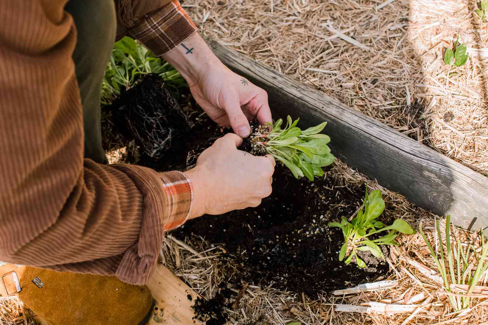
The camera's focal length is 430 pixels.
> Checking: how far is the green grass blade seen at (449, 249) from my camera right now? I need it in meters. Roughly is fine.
0.78 meters.
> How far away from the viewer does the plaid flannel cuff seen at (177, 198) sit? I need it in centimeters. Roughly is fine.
60 centimeters.
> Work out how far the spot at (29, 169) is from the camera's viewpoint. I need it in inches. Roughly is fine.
18 inches.
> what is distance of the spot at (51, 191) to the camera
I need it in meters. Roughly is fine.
0.47 meters.
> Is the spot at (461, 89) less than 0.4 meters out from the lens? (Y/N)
N.
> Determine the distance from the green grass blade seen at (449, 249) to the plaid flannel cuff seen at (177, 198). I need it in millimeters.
509 millimeters.
